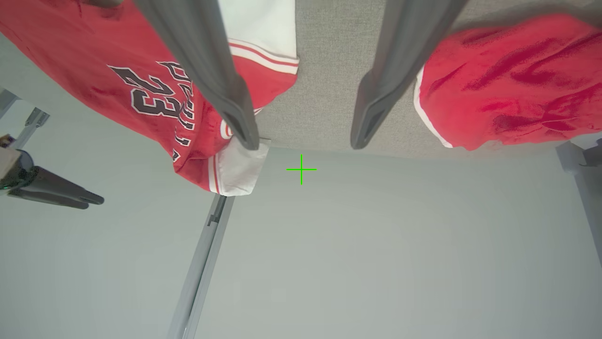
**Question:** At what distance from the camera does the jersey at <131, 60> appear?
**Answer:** approximately 0.278 m

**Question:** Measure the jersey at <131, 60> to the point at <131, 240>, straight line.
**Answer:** approximately 0.630 m

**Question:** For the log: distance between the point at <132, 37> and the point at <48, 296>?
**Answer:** approximately 0.879 m

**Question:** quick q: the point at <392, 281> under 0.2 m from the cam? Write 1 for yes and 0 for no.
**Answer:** 0

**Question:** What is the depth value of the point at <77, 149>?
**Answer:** approximately 0.870 m

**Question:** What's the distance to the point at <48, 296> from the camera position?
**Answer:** approximately 0.630 m

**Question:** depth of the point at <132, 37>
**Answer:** approximately 0.230 m

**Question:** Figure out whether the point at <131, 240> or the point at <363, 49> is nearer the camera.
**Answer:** the point at <363, 49>

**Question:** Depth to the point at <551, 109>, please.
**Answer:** approximately 0.199 m

